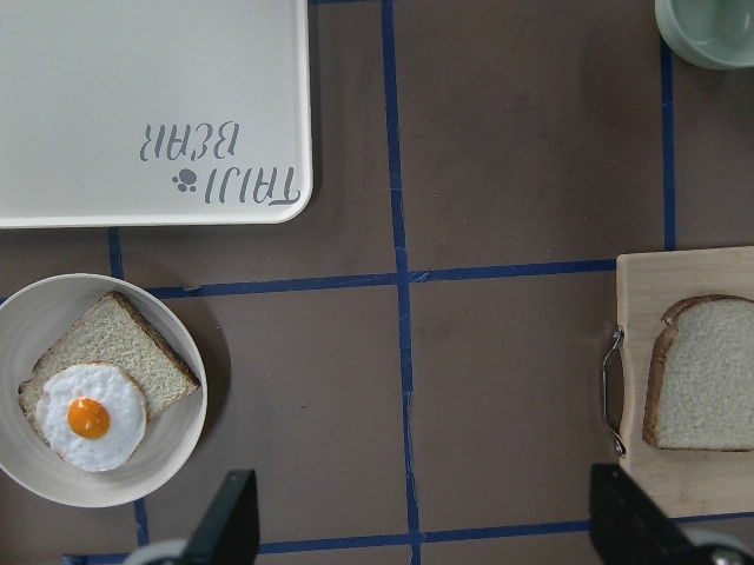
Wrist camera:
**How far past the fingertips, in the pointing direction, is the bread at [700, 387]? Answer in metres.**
0.301 m.

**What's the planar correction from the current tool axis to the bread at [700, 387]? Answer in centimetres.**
26.0 cm to the right, 6.6 cm down.

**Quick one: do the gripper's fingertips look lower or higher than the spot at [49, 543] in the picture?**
Higher.

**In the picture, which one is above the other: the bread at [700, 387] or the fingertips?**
The bread at [700, 387].

